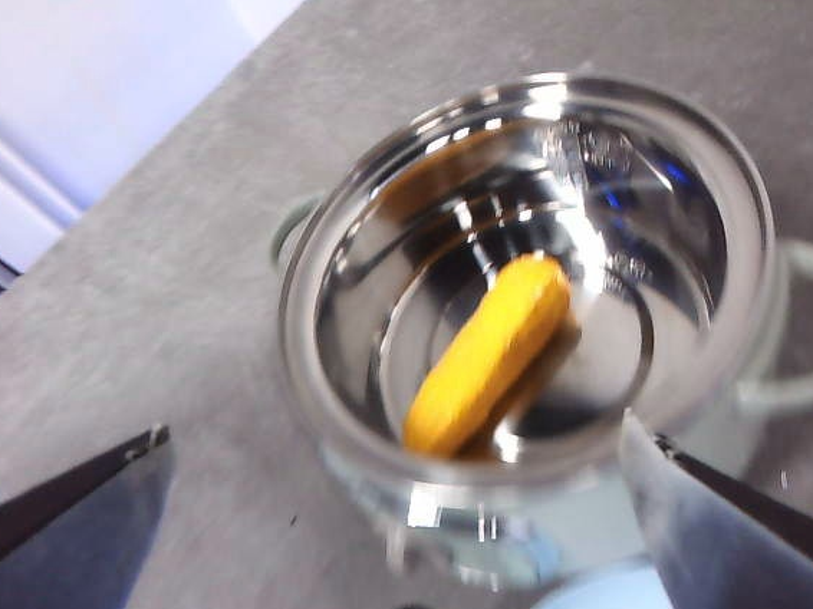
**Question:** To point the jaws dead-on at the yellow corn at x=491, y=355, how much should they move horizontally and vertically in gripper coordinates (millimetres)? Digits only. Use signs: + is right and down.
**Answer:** (47, 68)

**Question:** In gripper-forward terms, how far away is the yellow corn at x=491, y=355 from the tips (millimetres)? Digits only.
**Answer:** 193

